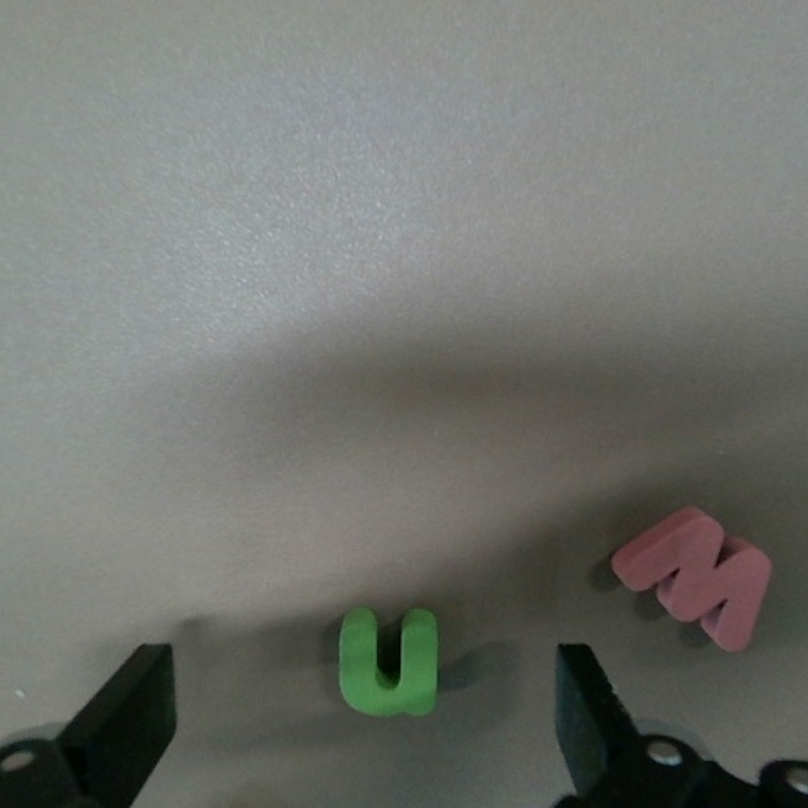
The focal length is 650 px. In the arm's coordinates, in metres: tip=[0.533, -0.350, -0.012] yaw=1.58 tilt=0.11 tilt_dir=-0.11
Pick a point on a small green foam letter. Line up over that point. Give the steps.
Small green foam letter: at (419, 670)
Going straight down, the gripper lands at: (366, 658)
Gap right in the image ~ 0.013 m
Gap up in the image ~ 0.002 m
Image right, in the arm's axes = (cos(yaw), sin(yaw)) = (cos(1.58), sin(1.58)) = (-0.009, 1.000)
Image up, in the arm's axes = (-sin(yaw), cos(yaw)) = (-1.000, -0.009)
Move = gap right * image right + gap up * image up = 0.013 * (-0.009, 1.000) + 0.002 * (-1.000, -0.009) = (-0.002, 0.013) m
New position = tip + move = (0.533, -0.350) + (-0.002, 0.013) = (0.531, -0.337) m
Distance to move = sqrt((-0.002)**2 + 0.013**2) = 0.013 m
Lined up already (within 0.02 m)? 0.013 < 0.02, so yes
